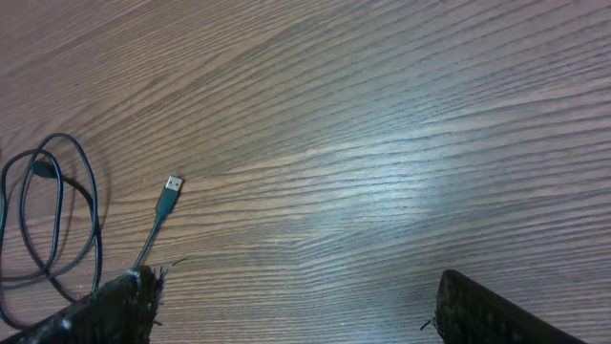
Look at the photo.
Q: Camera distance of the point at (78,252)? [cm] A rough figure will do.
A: 34
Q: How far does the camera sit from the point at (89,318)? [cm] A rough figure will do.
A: 7
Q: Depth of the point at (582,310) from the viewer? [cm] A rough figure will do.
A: 20
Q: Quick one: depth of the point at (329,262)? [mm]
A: 251
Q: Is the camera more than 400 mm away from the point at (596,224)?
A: no
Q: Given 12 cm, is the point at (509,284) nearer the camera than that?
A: no
